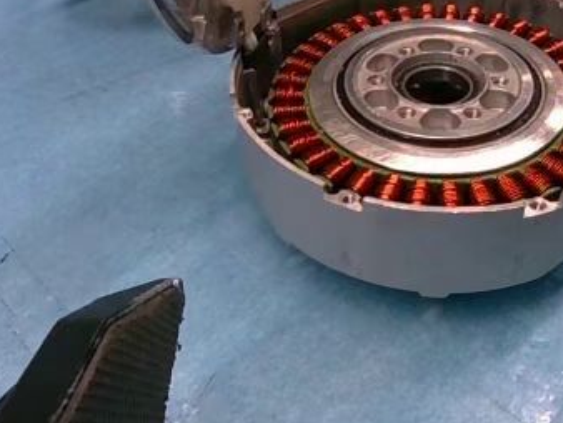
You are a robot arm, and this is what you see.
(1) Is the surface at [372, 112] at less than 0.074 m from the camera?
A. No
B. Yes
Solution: A.
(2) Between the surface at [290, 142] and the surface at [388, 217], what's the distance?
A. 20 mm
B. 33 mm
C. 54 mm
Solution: B.
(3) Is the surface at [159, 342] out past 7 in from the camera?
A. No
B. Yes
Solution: A.
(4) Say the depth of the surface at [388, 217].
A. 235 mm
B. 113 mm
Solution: B.
